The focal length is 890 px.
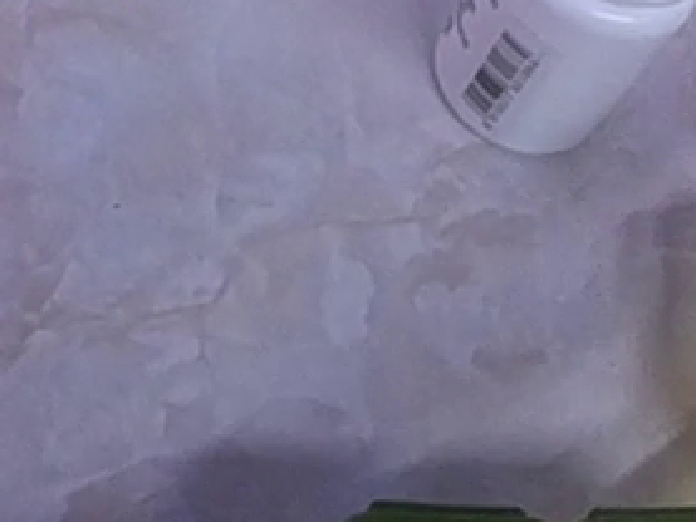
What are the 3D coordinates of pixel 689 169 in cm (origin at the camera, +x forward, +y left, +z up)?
(15.8, -6.4, 1.7)

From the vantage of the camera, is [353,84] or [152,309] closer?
[152,309]

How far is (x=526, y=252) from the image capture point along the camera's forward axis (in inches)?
5.72

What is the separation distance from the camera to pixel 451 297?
14.0 centimetres

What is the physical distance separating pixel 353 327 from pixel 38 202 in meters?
0.053

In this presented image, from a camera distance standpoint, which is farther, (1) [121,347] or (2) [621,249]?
(2) [621,249]

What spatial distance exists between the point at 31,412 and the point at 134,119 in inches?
1.99

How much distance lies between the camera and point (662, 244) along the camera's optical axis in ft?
0.494

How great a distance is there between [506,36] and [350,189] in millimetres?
35

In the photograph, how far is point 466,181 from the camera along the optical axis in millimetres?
148

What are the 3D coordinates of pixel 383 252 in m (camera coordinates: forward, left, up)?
(0.141, -0.006, 0.001)

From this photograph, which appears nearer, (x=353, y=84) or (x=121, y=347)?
(x=121, y=347)

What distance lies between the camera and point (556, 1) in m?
0.116

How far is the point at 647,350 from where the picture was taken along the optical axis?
0.143 metres

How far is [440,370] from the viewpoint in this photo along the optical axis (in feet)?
0.443

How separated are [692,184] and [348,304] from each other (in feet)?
0.230

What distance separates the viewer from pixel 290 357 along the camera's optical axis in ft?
0.432

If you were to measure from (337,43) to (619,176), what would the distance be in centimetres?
5.6

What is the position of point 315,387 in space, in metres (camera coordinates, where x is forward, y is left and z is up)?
(0.131, 0.005, -0.019)

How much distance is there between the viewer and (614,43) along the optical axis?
4.73 inches

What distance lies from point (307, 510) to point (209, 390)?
0.89 inches
